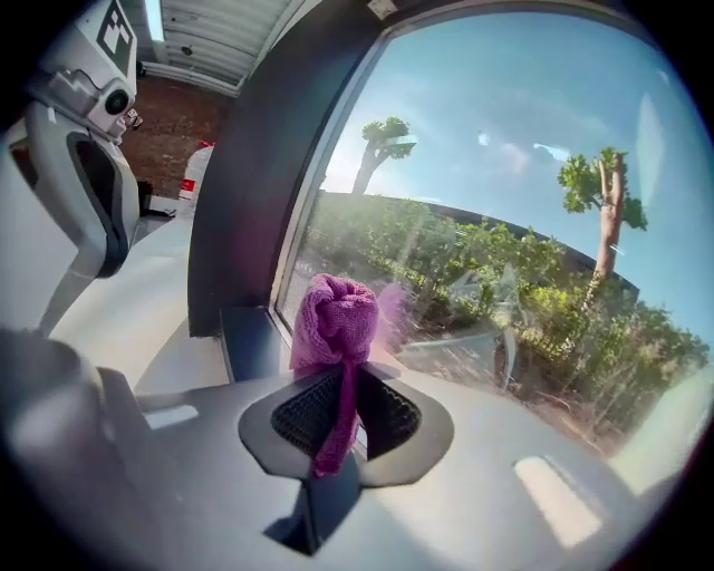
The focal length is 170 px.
the point at (270, 230) distance from viewpoint: 0.212 m
the cloth @ (333, 317) camera distance: 0.101 m
farther of the point at (292, 301) and the point at (300, 175): the point at (292, 301)
